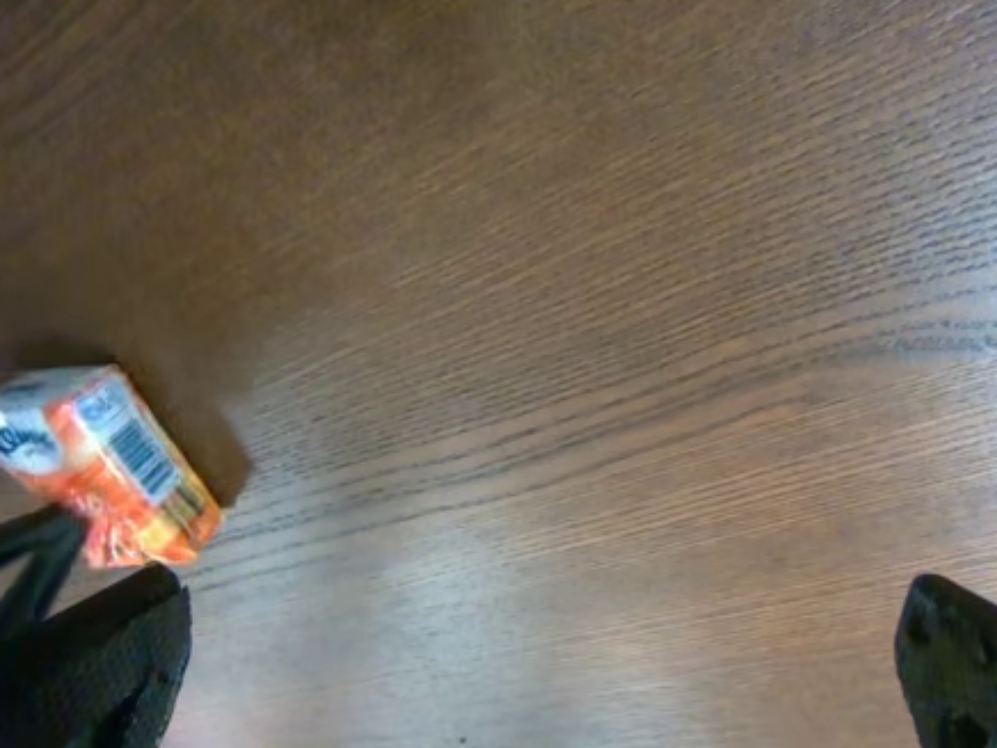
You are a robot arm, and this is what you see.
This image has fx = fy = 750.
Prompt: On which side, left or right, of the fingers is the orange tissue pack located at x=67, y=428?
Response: left

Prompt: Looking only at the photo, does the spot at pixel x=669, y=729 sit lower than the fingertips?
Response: Yep.

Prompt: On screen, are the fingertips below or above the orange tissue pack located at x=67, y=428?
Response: Below.

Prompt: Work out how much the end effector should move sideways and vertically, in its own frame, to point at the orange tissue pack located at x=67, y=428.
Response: Left: 15.3 centimetres, then down: 5.4 centimetres.

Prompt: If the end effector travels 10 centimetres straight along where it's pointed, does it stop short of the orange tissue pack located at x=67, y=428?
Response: Yep.

